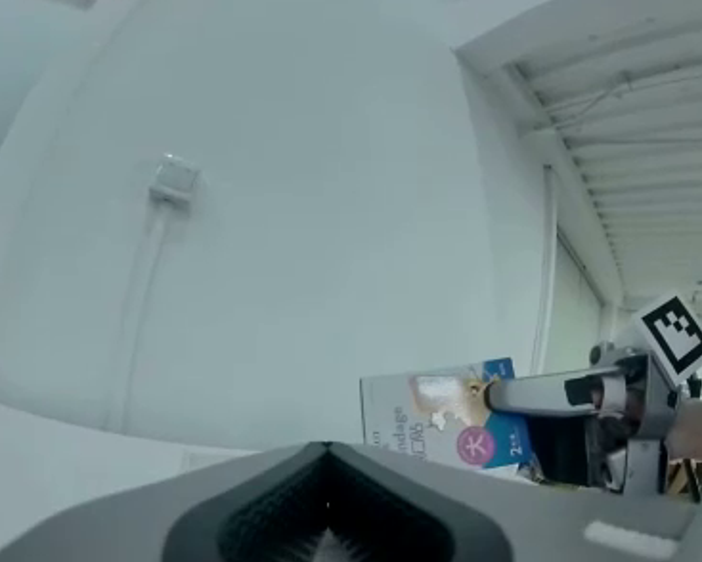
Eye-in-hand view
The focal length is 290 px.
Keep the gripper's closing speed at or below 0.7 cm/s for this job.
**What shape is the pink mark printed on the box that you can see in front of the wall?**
A circle

**How far does the camera sit from the point at (x=324, y=180)? Reply in plain English.**
The photo places the point at (x=324, y=180) at a depth of 74.2 centimeters.

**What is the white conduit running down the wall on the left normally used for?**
It is normally used to cover and protect electrical wires or cables.

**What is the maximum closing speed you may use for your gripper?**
0.7 cm/s

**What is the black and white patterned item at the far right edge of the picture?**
A square fiducial marker tag

**Please tell me the depth of the bandage box at pixel (x=444, y=423) as seen from the camera. Reply in plain English.**
The estimated depth of the bandage box at pixel (x=444, y=423) from the camera is 20.0 centimeters.

